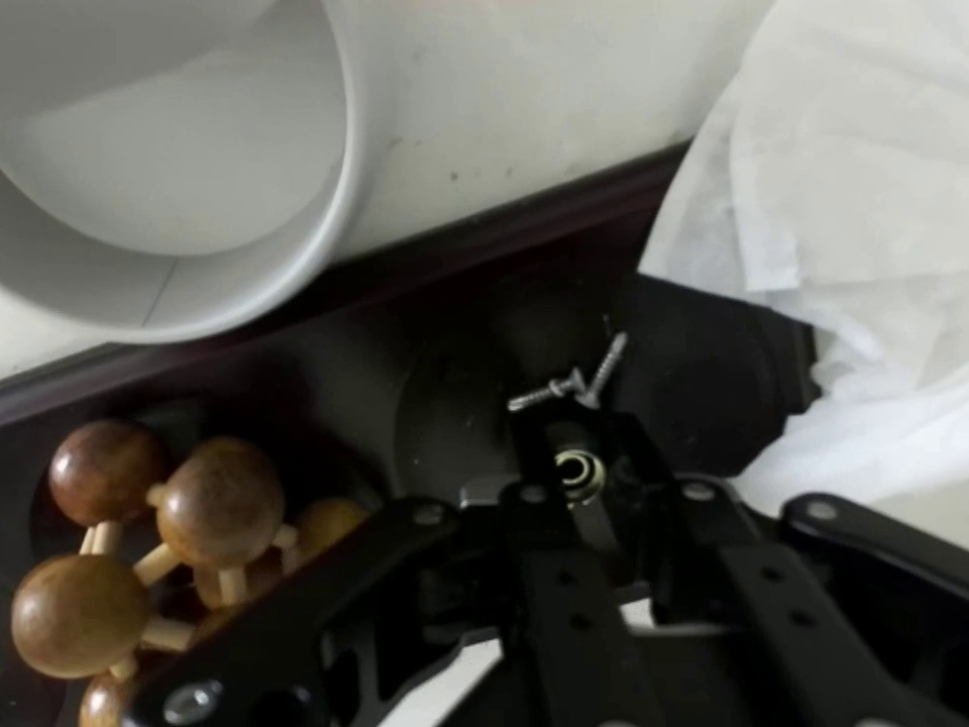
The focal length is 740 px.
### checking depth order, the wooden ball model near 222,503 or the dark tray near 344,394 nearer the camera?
The wooden ball model, I think.

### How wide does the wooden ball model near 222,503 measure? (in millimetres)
Approximately 24 millimetres.

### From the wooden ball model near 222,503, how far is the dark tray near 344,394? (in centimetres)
It's about 4.0 centimetres.

